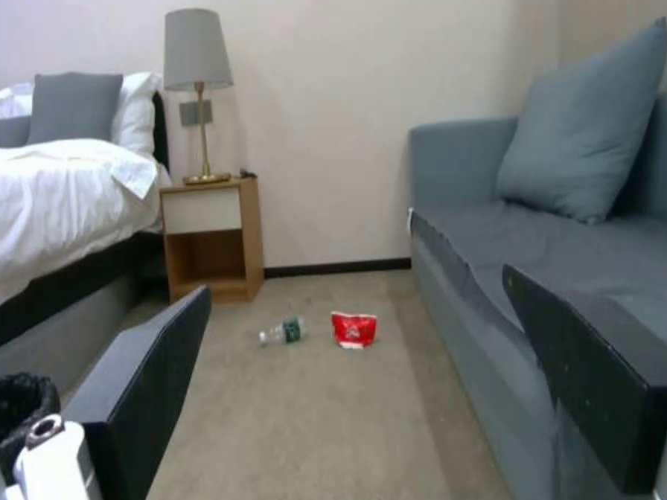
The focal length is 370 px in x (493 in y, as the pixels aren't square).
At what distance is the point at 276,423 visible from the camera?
3.134ft

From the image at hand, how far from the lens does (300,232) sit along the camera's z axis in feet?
6.647

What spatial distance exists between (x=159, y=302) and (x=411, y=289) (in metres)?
1.218

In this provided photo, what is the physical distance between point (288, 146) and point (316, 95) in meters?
0.250

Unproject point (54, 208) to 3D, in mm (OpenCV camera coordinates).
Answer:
(-846, -94, 1089)

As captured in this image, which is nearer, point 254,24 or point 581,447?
point 581,447

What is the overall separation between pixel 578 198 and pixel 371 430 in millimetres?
851

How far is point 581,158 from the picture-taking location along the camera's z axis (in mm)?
1169

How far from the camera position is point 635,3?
1.349 meters

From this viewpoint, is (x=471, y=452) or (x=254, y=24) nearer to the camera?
(x=471, y=452)

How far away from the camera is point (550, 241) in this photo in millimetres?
948

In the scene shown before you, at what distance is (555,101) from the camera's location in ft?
4.466

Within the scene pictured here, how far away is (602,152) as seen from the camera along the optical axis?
1.131 meters

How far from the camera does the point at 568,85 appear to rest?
131.1 cm

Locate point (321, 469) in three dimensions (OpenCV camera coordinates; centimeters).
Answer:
(-2.8, 36.3, 80.8)

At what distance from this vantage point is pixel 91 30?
74.57 inches

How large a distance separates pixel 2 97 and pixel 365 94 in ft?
6.004

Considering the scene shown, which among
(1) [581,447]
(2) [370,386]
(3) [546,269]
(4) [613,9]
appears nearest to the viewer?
(1) [581,447]

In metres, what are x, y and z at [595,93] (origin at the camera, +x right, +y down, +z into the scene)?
(0.846, -0.381, 1.183)

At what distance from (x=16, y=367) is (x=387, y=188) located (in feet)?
5.235

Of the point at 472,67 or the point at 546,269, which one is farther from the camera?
the point at 472,67

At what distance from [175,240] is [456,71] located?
1549mm

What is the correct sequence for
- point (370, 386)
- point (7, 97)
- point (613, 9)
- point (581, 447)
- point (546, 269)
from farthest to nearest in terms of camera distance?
point (7, 97) → point (613, 9) → point (370, 386) → point (546, 269) → point (581, 447)
